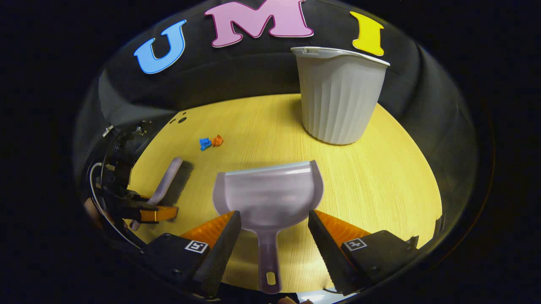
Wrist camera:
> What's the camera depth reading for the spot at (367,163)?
The depth is 25 cm.
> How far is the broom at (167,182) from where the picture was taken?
It's roughly 24 cm from the lens.
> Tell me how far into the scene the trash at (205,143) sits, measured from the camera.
Looks like 36 cm.
